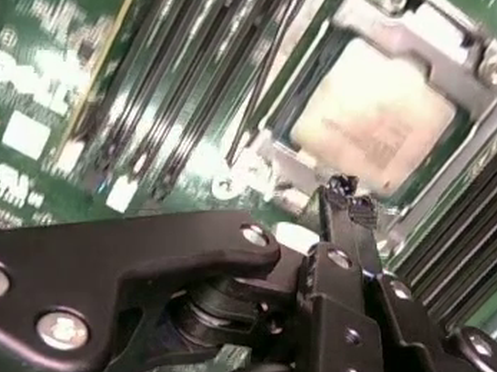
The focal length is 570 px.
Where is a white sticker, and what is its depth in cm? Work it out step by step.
Location: (25, 135)
Endpoints: (8, 126), (45, 144)
Size in pixels = √((45 - 8)² + (144 - 126)²) = 41 px
Actual size ≈ 1.3 cm
Depth = focal length · actual size / size in pixels = 570 · 1.3 / 41 = 18.1 cm
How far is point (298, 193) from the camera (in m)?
0.20
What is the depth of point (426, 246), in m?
0.21
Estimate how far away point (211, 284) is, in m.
0.11
